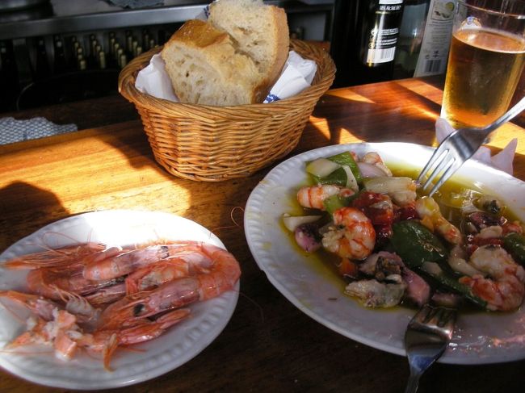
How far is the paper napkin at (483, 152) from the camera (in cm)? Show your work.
Edges: (435, 134), (514, 157)
True size ~ 8.0 cm
Apparent size = sqrt((514 - 435)**2 + (157 - 134)**2) = 82 px
Focal length ~ 530 px
Depth = focal length * true size / apparent size = 530 * 8.0 / 82 = 51.7 cm
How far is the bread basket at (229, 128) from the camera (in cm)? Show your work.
Edges: (118, 92), (334, 80)
True size ~ 21.3 cm
Apparent size = sqrt((334 - 118)**2 + (92 - 80)**2) = 216 px
Depth = focal length * true size / apparent size = 530 * 21.3 / 216 = 52.3 cm
